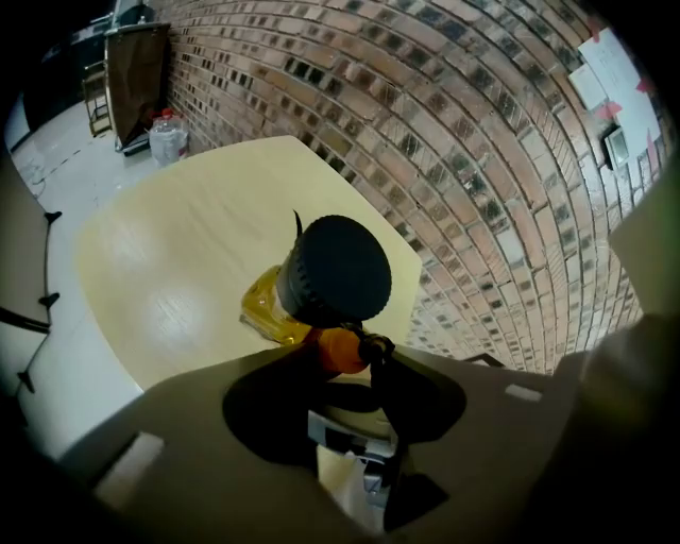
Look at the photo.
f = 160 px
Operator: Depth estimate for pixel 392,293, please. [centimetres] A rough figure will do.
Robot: 37 centimeters
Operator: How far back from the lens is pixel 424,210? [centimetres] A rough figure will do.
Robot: 41 centimeters
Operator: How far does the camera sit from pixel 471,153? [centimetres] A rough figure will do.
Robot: 26 centimeters
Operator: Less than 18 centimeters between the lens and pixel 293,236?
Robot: no
